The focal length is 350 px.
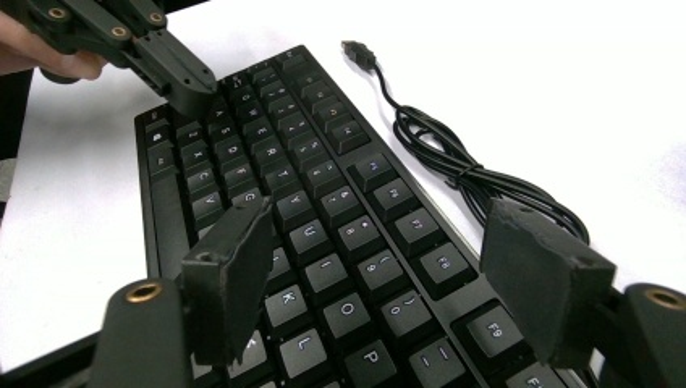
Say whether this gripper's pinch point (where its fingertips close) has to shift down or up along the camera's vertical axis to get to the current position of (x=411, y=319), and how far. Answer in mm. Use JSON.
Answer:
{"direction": "down", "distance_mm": 34}

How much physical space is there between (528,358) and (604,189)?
0.098m

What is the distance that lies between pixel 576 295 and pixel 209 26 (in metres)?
0.365

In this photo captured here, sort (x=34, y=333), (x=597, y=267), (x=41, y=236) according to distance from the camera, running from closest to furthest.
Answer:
(x=597, y=267) → (x=34, y=333) → (x=41, y=236)

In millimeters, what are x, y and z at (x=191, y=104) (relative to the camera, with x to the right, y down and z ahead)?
(-74, -45, 174)

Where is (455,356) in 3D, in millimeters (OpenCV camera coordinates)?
(36, 51, 111)

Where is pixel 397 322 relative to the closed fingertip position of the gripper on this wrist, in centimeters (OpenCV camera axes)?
(1.0, 3.6, 0.8)

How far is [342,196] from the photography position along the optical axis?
15.8 centimetres

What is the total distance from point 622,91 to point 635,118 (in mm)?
23

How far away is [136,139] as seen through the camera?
223 millimetres

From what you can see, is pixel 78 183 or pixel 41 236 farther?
pixel 78 183

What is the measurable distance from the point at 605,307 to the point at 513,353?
0.054 meters

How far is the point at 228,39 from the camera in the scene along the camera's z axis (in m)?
0.310

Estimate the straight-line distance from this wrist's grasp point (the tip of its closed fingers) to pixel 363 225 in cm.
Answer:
3.5

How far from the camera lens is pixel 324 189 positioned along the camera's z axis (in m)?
0.164

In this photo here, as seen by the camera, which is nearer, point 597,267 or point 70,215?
point 597,267

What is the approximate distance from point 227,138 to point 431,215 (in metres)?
0.123

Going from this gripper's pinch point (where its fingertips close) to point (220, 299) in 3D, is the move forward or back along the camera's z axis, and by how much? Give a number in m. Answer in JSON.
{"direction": "back", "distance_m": 0.048}

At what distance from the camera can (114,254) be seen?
185mm

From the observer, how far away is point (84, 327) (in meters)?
0.162

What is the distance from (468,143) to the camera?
19.2cm

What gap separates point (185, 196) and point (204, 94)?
0.053 metres

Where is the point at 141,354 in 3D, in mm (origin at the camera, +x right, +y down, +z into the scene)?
(-29, 23, 51)

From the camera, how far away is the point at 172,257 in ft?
0.521

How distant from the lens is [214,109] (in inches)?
8.68

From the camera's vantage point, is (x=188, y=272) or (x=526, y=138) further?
(x=526, y=138)

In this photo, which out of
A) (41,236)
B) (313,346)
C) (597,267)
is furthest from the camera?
(41,236)
